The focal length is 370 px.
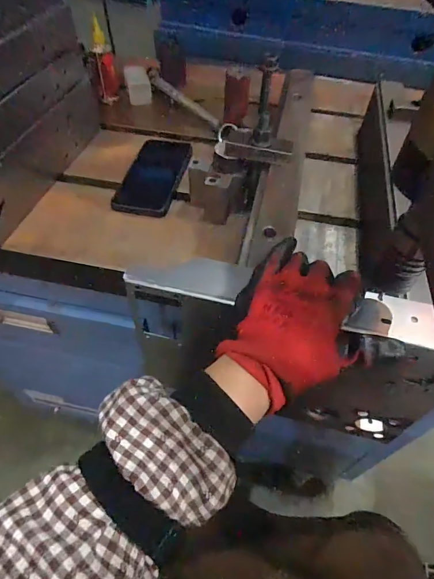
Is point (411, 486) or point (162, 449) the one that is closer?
point (162, 449)

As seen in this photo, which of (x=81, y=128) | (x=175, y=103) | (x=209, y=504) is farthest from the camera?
(x=175, y=103)

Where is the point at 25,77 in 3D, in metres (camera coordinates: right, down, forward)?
(-0.227, -0.251, 0.435)

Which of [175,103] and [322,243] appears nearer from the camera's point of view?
[322,243]

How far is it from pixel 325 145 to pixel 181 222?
0.311 m

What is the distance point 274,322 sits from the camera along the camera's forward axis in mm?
279

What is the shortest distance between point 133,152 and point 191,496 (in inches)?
20.51

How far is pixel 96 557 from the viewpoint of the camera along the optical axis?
0.629 ft

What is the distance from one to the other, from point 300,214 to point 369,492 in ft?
2.874

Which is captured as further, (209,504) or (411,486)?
(411,486)

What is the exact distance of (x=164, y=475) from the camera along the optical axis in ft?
0.712

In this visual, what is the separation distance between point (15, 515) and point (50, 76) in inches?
19.57

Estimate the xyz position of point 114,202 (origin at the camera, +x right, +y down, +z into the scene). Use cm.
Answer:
(-14.4, -12.3, 51.7)

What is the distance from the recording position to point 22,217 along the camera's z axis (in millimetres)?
490

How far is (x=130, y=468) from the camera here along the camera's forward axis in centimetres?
21.1

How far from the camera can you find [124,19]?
0.929 meters

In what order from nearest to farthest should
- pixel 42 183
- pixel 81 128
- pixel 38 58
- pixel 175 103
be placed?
1. pixel 38 58
2. pixel 42 183
3. pixel 81 128
4. pixel 175 103

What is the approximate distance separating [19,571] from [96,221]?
0.395 m

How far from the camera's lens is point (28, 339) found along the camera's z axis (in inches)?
35.26

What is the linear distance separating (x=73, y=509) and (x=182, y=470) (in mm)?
62

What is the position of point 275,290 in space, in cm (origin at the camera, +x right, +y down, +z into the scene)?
(4.7, 0.1, 29.3)

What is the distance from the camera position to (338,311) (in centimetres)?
27.6

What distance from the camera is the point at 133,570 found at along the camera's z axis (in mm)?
203
